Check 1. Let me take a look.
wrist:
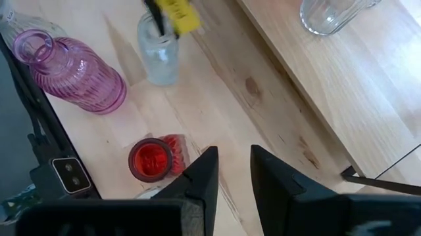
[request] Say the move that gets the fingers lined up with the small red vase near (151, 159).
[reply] 7 centimetres left, 4 centimetres down
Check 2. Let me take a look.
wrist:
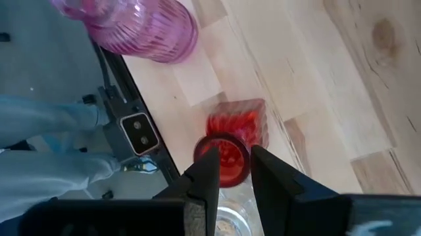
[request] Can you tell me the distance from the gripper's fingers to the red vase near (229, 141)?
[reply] 2 centimetres
